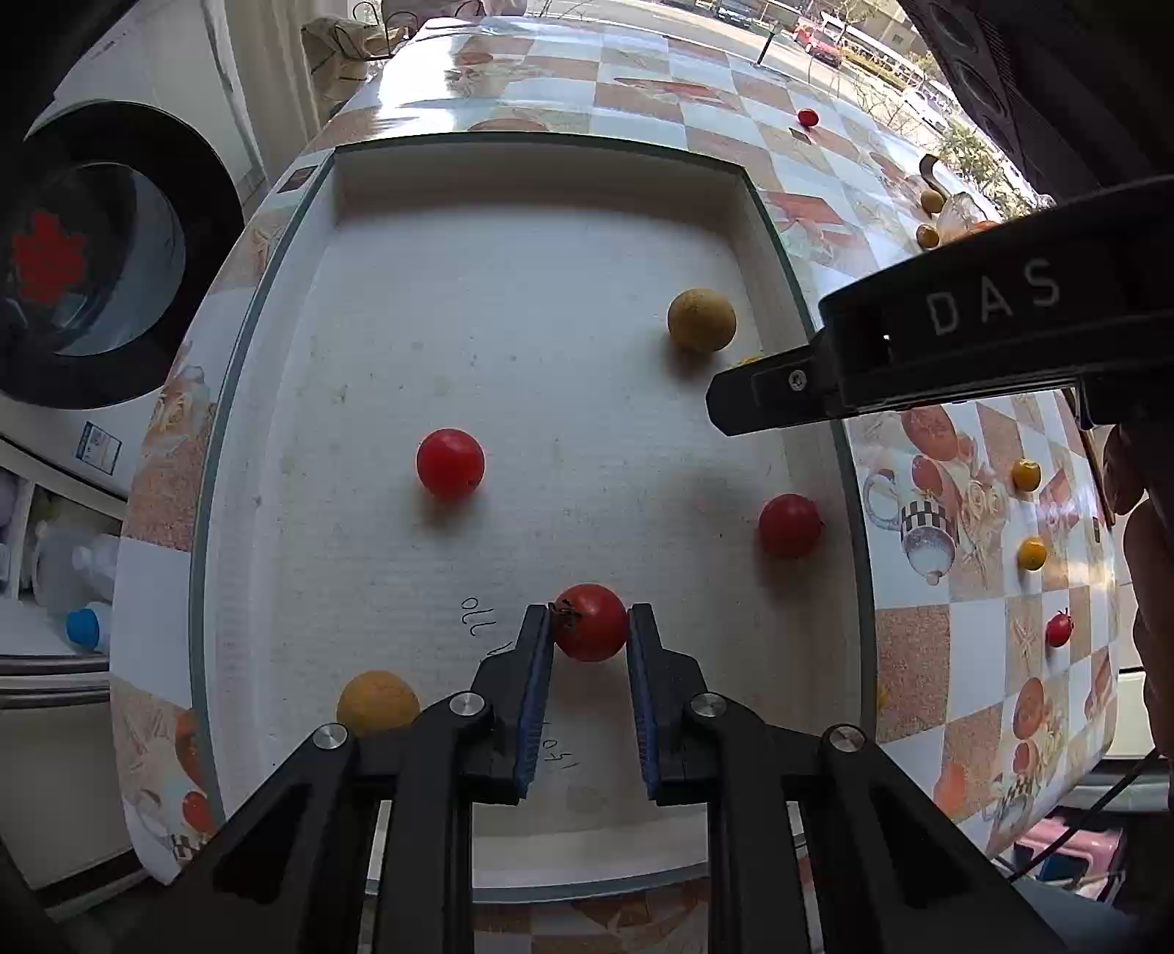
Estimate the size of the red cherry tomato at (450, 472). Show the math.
Actual span ≈ 2.2 cm
Opposite edges: (450, 428), (450, 500)
Apparent span = 500 - 428 = 72 px
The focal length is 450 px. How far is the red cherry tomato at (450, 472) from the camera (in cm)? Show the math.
Distance = focal length * actual span / apparent span = 450 * 2.2 / 72 = 13.8 cm
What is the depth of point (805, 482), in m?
0.16
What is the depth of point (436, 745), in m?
0.07
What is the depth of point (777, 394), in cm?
10.7
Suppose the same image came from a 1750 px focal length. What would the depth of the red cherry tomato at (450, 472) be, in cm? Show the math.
Distance = focal length * actual span / apparent span = 1750 * 2.2 / 72 = 53.5 cm
